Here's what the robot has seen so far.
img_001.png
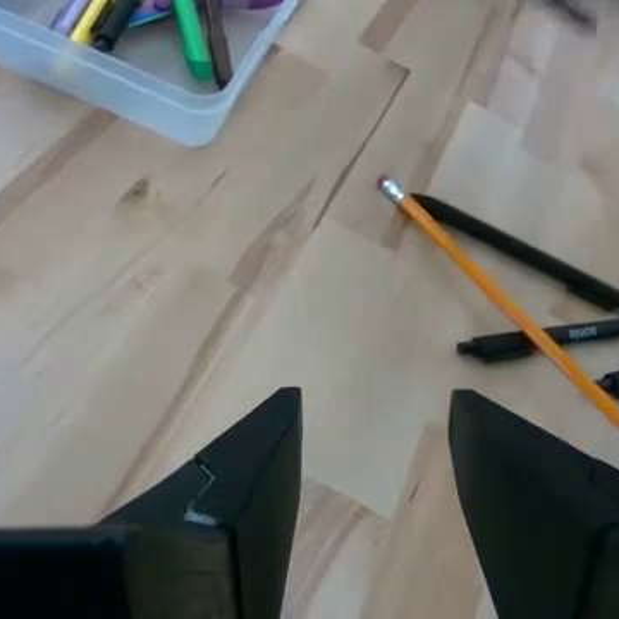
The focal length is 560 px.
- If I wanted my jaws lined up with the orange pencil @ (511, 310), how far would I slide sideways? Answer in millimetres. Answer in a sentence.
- The lateral move that lines the hand up with the orange pencil @ (511, 310) is 83 mm to the right.
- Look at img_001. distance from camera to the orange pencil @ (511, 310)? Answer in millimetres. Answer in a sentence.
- Along the camera's viewing axis, the orange pencil @ (511, 310) is 281 mm out.
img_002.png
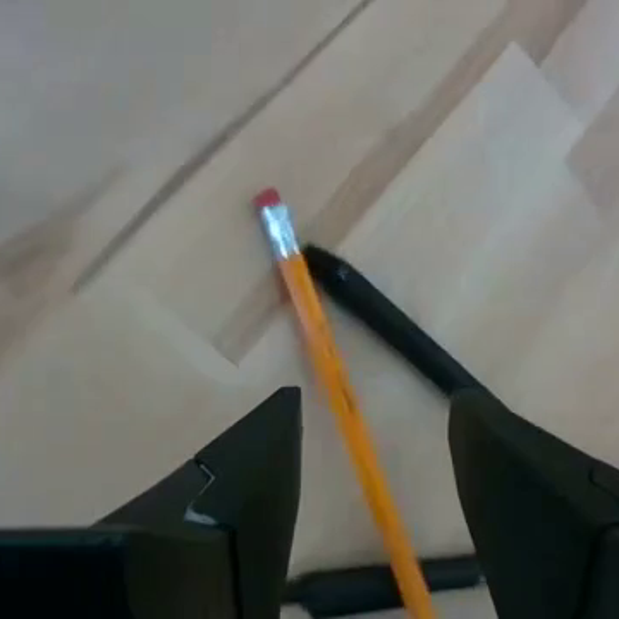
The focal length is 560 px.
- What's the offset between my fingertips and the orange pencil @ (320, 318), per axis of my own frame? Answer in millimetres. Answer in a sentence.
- The move that takes the tool tip to the orange pencil @ (320, 318), in its own frame, is 12 mm to the left, 1 mm up and 51 mm forward.
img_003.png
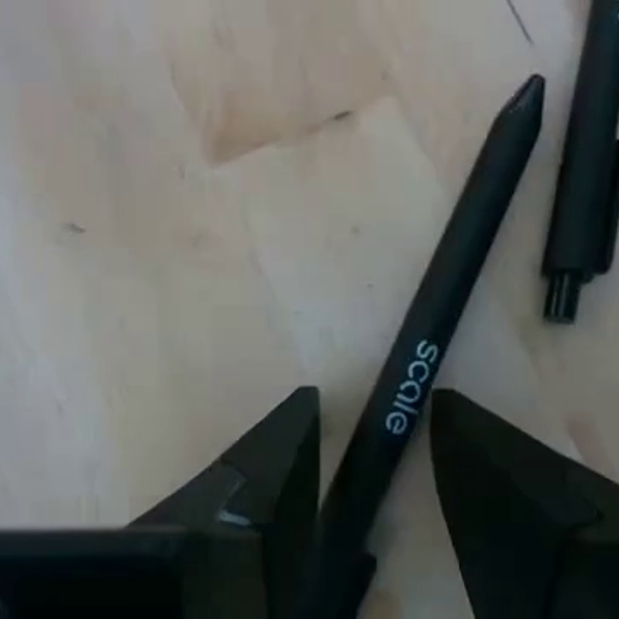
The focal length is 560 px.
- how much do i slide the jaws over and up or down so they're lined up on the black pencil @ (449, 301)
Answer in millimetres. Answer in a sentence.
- To line the gripper up with the black pencil @ (449, 301), it should move 12 mm to the right and 24 mm up.
